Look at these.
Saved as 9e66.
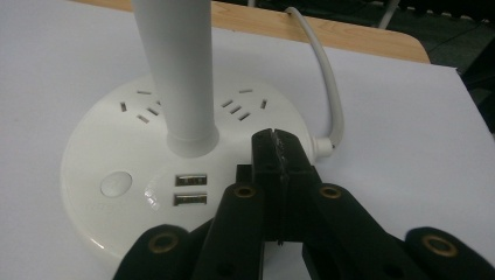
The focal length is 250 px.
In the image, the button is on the left.
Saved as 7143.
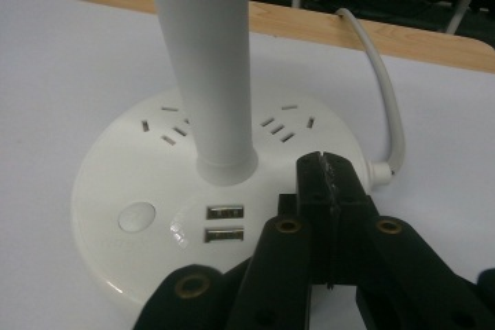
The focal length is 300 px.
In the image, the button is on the left.
